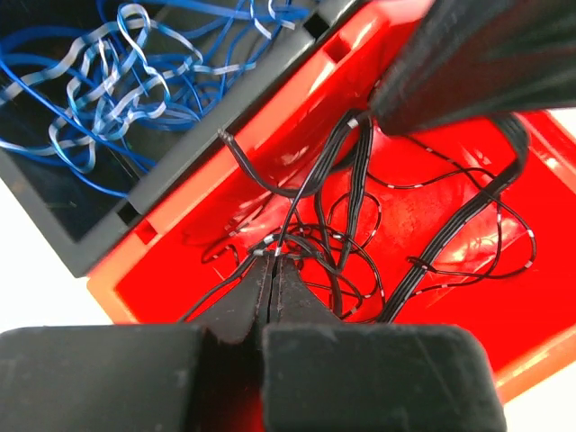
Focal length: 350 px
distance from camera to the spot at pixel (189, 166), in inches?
Approximately 4.7 inches
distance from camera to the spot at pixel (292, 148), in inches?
Approximately 5.3 inches
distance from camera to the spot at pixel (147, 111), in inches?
Approximately 6.3 inches
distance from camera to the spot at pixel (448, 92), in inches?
Approximately 3.8 inches
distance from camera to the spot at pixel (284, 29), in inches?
Approximately 7.0 inches
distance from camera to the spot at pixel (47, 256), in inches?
Approximately 8.8 inches
